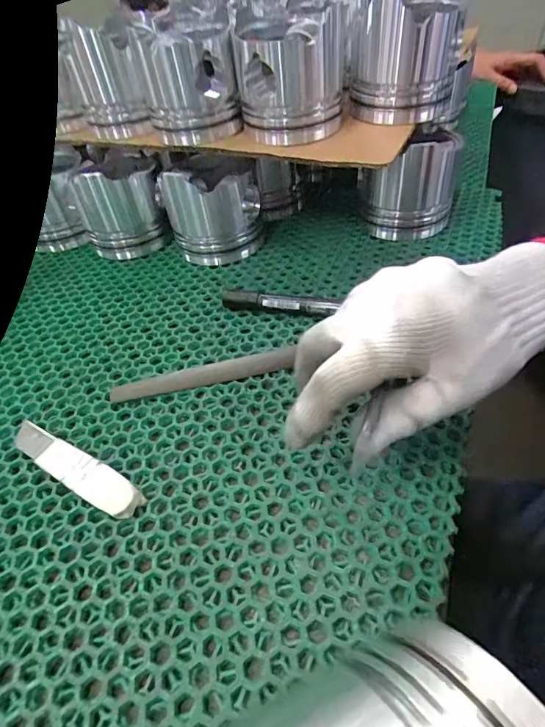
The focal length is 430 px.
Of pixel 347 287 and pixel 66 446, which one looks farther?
pixel 347 287

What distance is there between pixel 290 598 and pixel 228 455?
91 mm

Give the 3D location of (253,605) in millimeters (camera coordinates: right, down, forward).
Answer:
(-9, 117, 209)

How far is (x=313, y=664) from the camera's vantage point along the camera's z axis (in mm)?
188

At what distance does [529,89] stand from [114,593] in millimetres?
989

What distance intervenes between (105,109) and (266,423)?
1.170 feet

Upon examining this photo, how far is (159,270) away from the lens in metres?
0.429

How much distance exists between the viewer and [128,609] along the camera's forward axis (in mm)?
210

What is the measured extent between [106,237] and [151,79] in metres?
0.151

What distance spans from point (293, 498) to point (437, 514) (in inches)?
3.07

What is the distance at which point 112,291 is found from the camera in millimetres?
409

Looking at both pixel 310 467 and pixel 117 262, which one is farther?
pixel 117 262

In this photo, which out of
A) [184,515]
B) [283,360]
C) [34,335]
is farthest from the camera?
[34,335]

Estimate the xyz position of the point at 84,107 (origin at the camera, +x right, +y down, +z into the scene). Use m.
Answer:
(-0.184, -0.250, 0.421)

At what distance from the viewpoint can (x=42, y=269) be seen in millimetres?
447

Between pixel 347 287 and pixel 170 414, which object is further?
pixel 347 287

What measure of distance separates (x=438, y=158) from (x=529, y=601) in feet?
1.177

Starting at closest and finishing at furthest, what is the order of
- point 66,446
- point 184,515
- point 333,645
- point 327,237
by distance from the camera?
point 333,645 < point 184,515 < point 66,446 < point 327,237

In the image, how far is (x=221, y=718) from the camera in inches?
7.00

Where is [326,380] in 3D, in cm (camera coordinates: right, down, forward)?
(2.6, 0.8, 20.3)

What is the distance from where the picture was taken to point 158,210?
0.441 metres

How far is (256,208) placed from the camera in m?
0.404

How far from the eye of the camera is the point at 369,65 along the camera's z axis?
36.0cm
